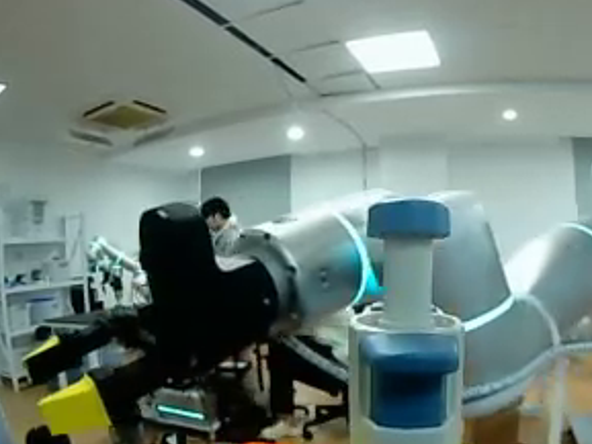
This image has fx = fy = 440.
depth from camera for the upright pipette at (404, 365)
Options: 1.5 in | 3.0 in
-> 3.0 in
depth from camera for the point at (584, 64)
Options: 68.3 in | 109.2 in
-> 109.2 in
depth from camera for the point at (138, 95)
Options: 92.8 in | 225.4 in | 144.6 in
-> 144.6 in
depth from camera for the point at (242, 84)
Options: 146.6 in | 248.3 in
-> 146.6 in
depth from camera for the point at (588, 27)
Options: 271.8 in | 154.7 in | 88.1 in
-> 88.1 in
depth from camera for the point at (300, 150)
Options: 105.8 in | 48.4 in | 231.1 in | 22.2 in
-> 231.1 in
